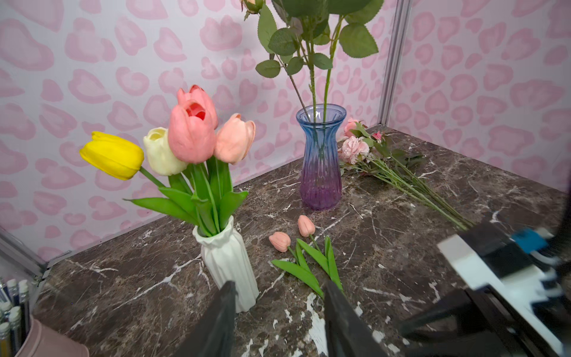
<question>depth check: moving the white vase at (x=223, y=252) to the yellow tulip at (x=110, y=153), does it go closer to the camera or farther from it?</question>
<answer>closer</answer>
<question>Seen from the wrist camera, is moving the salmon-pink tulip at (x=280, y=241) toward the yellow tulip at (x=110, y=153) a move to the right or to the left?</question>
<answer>left</answer>
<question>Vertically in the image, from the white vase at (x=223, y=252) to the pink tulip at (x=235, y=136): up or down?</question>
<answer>up</answer>
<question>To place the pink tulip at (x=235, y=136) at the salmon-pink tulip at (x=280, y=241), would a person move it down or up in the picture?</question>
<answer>down</answer>
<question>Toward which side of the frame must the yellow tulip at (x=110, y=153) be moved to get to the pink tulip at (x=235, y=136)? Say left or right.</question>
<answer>right</answer>
